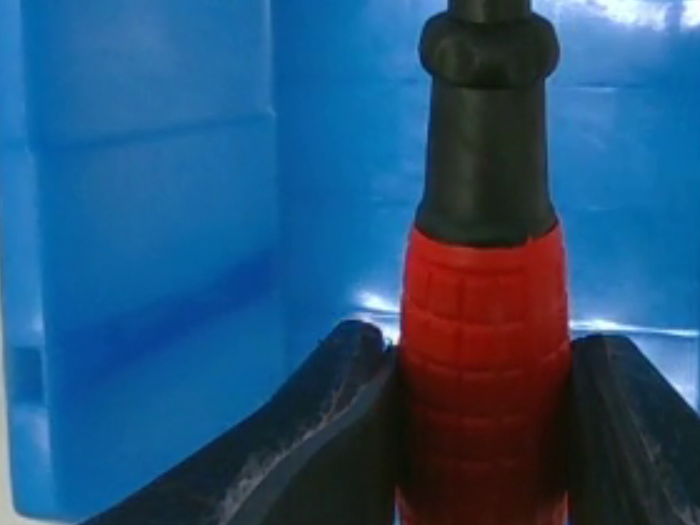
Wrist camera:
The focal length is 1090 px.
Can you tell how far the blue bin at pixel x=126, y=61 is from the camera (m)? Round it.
Its depth is about 0.25 m.
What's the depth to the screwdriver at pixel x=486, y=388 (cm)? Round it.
About 13 cm from the camera.
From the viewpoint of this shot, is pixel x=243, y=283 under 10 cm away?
Nope.
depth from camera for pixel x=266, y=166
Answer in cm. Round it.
About 32 cm.
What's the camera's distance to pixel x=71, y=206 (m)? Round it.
0.24 m.
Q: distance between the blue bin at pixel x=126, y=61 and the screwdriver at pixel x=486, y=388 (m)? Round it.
Straight line: 0.15 m.
